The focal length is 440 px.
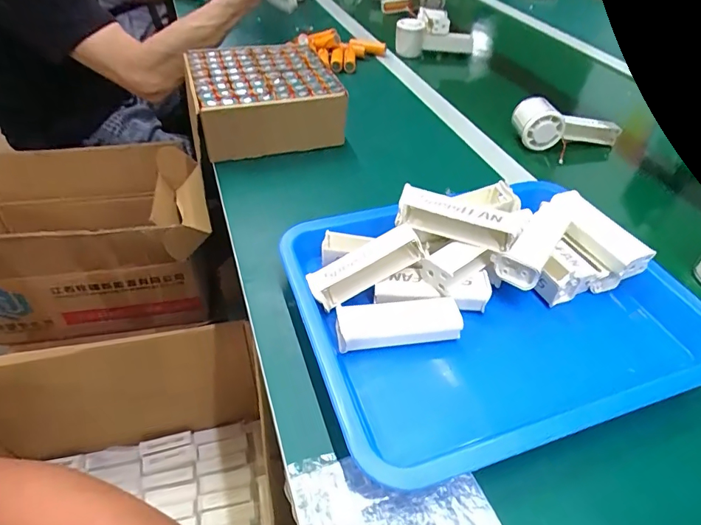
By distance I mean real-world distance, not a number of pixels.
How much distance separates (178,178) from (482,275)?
2.074ft

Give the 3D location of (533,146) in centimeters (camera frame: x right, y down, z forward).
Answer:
(26.7, -17.0, 64.8)

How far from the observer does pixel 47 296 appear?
2.516ft

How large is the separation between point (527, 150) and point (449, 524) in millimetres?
551

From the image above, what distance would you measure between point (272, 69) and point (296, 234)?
0.333m

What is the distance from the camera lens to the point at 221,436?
0.982 m

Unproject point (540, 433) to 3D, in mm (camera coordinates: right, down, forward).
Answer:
(124, 112, 290)

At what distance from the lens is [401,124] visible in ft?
2.105

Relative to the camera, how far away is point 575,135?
0.651 m

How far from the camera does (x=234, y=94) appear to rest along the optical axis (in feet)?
1.911

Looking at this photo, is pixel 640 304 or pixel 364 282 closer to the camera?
pixel 364 282

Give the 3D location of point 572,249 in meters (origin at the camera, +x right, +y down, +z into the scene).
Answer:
(0.218, -0.013, 0.436)

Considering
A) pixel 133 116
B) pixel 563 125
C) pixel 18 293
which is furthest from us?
pixel 133 116

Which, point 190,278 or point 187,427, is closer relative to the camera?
point 190,278

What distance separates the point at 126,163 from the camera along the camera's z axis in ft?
2.802

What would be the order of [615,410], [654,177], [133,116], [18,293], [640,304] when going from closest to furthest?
[615,410] → [640,304] → [18,293] → [654,177] → [133,116]

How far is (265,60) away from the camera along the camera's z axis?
0.666m

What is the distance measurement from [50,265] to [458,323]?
2.245ft

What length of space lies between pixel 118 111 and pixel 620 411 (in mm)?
1147

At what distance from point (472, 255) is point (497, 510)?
0.194m

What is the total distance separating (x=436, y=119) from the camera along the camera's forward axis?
2.156ft

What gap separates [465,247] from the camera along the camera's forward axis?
39.0 centimetres

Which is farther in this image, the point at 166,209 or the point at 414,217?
the point at 166,209
